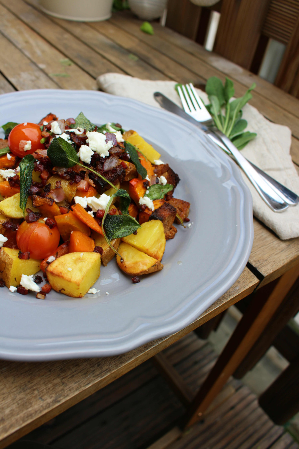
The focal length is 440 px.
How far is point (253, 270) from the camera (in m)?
0.36
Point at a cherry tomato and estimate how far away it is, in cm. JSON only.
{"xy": [38, 239], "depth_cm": 31.1}
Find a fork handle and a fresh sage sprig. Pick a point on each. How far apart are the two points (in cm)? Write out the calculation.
Fork handle: at (254, 176), depth ≈ 41.9 cm
Fresh sage sprig: at (228, 110), depth ≈ 50.9 cm
Gap across the image ≈ 8.6 cm
Depth gap = 50.9 − 41.9 = 9.0 cm
Straight-line distance = √(gap across the image² + depth gap²) = √(8.6² + 9.0²) = 12.4 cm
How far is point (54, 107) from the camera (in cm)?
43.5
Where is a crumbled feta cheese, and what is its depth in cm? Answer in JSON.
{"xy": [98, 143], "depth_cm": 34.6}
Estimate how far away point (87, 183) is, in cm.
34.7
